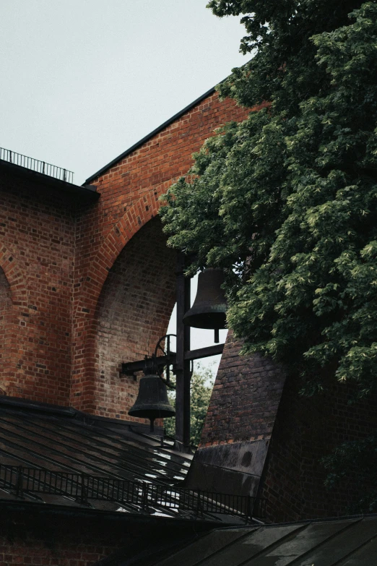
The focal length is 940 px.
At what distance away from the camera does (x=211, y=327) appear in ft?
38.1

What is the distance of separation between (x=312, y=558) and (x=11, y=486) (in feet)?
9.19

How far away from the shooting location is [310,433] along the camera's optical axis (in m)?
11.2

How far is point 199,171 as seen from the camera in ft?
35.6

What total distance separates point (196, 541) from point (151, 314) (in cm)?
696

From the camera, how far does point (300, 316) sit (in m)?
9.18

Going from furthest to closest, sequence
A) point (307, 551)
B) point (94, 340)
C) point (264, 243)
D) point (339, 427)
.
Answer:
point (94, 340), point (339, 427), point (264, 243), point (307, 551)

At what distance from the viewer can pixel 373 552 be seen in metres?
7.59

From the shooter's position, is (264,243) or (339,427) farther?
(339,427)

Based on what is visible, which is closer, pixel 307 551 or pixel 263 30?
pixel 307 551

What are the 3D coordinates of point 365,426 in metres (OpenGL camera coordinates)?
(2.28, -1.85, -12.09)

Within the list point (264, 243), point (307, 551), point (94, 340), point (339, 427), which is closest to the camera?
point (307, 551)

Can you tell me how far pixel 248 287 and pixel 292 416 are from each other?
2.12 meters

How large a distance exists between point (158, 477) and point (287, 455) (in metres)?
1.53

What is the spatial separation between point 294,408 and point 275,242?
2.72 m

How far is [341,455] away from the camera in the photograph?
10.1 meters

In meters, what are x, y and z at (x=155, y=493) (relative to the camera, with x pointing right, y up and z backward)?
(-0.34, -2.20, -9.86)

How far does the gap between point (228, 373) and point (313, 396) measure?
106 centimetres

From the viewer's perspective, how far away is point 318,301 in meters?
8.41

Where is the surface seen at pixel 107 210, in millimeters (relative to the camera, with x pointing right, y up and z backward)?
(-1316, 1170, -15242)

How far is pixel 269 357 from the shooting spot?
11.0 metres

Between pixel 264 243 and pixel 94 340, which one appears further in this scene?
pixel 94 340

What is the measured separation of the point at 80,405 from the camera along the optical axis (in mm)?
14703
